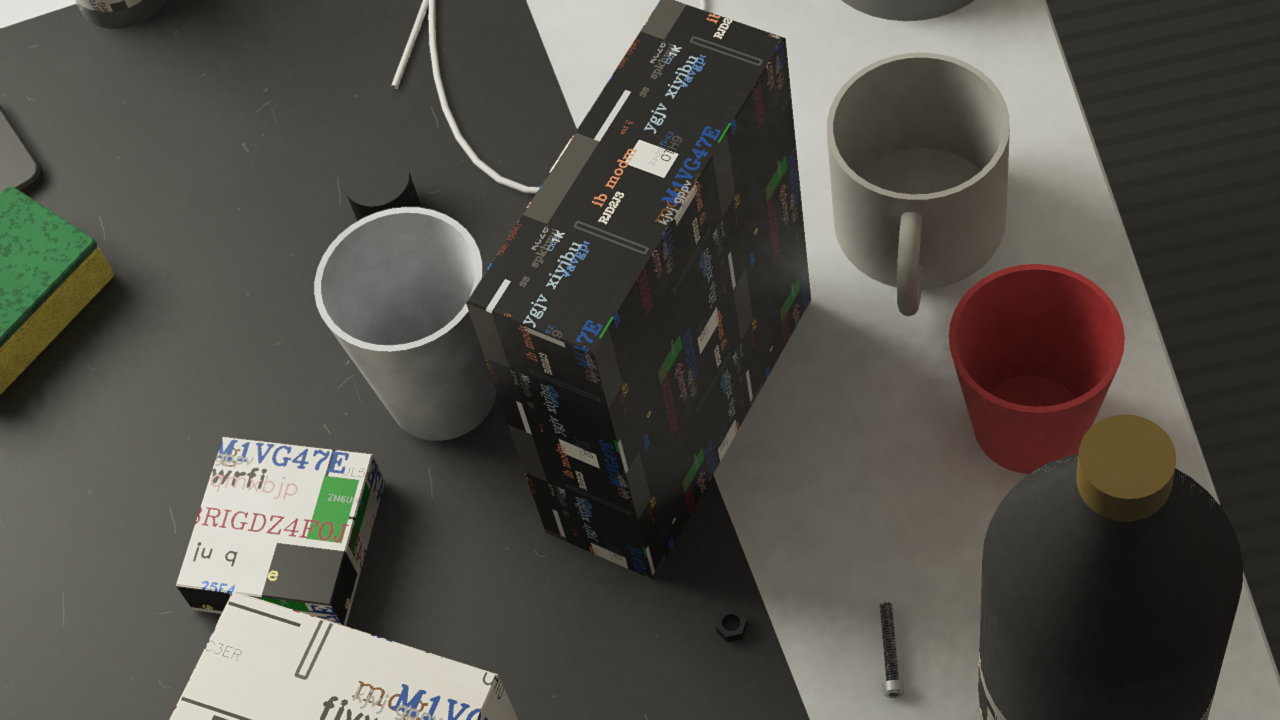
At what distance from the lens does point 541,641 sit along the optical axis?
1036mm

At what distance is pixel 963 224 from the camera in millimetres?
1066

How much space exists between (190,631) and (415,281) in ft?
0.646

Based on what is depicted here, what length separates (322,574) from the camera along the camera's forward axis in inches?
40.71

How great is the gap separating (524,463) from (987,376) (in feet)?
0.744

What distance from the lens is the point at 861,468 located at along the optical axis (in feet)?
3.484

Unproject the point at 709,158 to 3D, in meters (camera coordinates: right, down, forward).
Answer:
(0.028, -0.081, 0.907)

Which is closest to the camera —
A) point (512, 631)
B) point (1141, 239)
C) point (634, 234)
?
point (634, 234)

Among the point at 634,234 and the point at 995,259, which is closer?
the point at 634,234

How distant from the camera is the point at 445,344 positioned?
1.011 meters

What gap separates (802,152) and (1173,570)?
18.60 inches

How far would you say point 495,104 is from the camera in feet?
3.930

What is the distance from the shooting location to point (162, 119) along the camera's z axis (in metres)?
1.219

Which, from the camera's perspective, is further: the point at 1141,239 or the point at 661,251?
the point at 1141,239

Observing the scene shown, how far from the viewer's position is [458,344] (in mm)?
1020

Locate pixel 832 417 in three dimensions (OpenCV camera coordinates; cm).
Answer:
(9.2, 2.8, 107.8)

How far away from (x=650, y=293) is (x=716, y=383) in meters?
0.131
